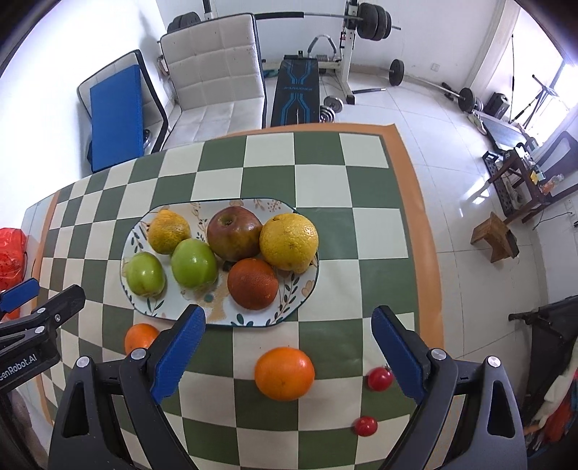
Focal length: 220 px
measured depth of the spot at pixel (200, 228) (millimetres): 288
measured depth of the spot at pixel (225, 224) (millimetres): 230
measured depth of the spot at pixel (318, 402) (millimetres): 220
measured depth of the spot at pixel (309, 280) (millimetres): 244
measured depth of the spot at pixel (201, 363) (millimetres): 239
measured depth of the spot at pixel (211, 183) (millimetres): 321
